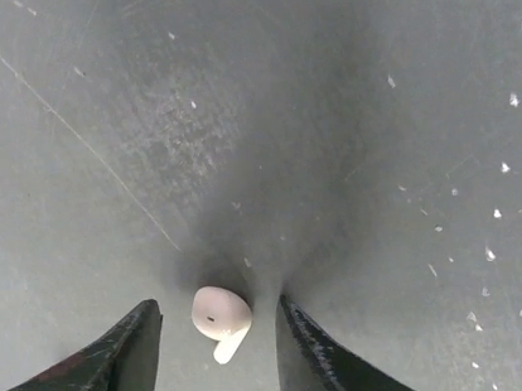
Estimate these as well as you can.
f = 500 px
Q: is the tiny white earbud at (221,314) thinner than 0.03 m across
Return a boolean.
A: True
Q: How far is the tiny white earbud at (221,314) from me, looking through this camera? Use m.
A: 0.144
